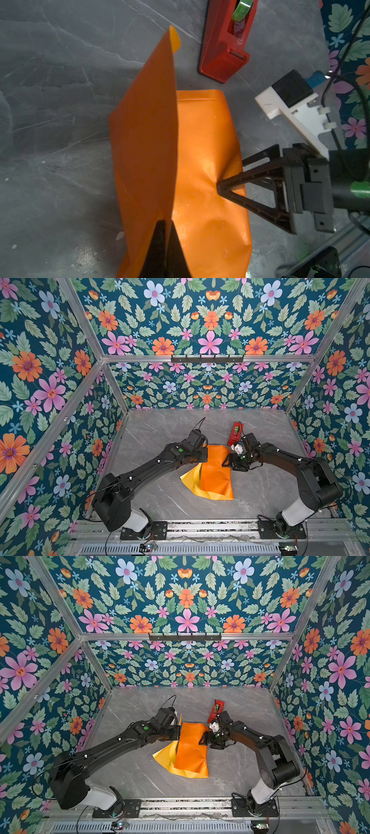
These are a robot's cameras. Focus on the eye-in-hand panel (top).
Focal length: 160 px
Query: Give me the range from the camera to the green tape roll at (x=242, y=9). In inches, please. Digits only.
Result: 10.0
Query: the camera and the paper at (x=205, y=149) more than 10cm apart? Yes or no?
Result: yes
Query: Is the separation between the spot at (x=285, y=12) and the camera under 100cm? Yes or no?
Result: yes
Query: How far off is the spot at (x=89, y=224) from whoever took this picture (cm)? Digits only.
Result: 19.3
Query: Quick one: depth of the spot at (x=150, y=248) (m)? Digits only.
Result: 0.069
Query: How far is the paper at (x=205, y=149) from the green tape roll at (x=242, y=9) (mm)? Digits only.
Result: 216
